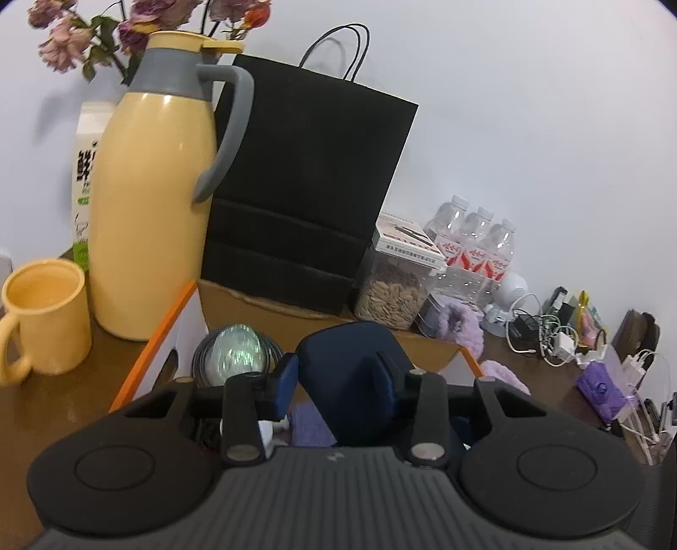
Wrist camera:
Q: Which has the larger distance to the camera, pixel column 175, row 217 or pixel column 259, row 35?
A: pixel column 259, row 35
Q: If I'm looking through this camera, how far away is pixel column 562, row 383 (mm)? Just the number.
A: 507
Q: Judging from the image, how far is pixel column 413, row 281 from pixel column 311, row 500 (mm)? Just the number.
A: 435
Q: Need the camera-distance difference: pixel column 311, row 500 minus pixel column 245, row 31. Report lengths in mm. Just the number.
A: -168
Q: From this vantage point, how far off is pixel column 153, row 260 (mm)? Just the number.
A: 262
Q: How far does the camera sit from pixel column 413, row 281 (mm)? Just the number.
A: 463
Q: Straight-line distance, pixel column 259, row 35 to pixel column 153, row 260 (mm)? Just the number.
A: 389
